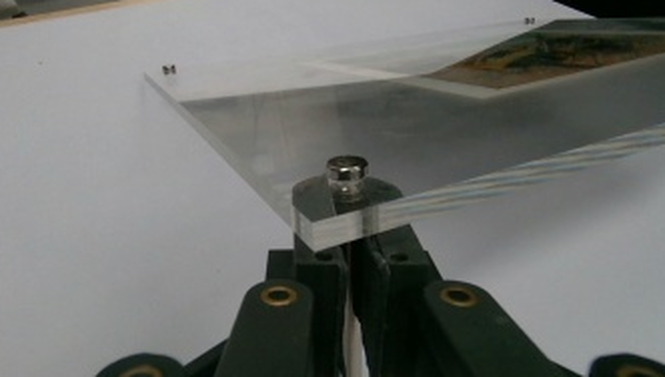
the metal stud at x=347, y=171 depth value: 95mm
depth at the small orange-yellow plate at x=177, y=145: not in the image
